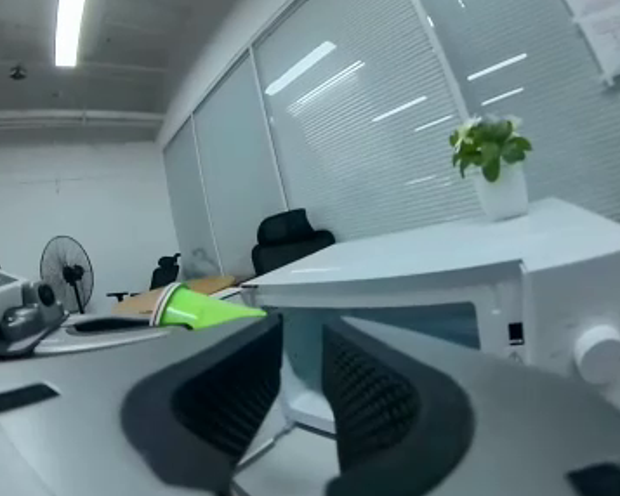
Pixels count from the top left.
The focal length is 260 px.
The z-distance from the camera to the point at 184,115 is 2.3 metres.
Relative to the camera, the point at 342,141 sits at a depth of 1.2 metres.
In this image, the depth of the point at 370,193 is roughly 1.2 metres.
